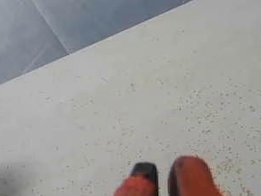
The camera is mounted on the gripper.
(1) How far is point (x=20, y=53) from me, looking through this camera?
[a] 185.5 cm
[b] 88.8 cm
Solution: b
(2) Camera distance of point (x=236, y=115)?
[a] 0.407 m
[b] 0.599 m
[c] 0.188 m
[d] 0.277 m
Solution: a
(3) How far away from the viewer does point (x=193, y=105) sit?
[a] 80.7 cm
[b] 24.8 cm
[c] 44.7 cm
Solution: c
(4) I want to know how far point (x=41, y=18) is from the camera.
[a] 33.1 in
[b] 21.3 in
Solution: a
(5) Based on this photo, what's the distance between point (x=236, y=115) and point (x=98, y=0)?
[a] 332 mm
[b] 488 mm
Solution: b
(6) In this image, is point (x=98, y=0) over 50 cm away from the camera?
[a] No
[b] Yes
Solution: b
